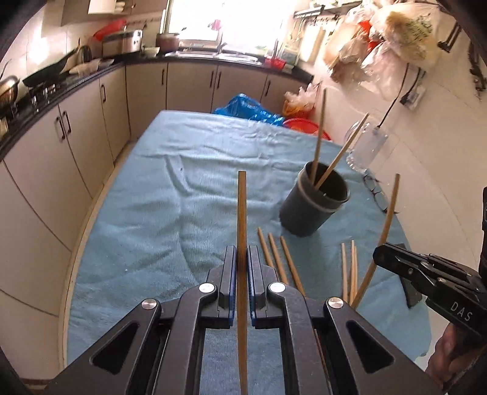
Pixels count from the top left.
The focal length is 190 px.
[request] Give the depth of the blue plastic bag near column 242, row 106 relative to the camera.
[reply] Roughly 82 centimeters.
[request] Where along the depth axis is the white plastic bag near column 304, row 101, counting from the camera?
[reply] Roughly 105 centimeters.
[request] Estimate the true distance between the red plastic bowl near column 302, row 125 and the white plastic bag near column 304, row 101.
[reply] Roughly 29 centimeters.
